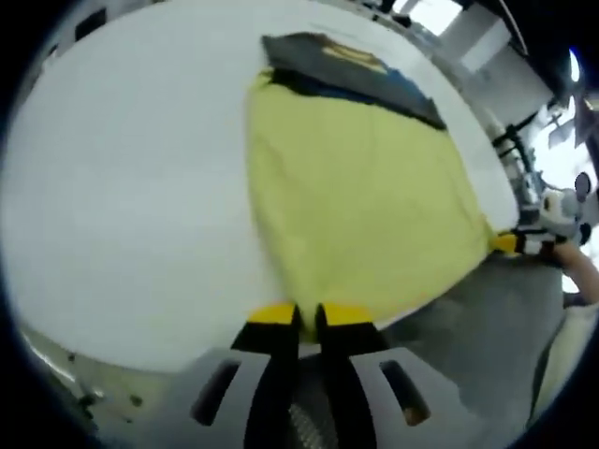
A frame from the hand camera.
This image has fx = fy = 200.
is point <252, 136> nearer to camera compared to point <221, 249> No
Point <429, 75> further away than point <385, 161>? Yes
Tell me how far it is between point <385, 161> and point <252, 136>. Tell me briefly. The 3D distance between point <385, 161> and point <252, 136> comes to 0.13 m.
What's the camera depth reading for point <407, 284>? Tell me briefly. Point <407, 284> has a depth from the camera of 0.14 m.
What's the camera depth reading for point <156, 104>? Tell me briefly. From the lens, point <156, 104> is about 0.13 m away.
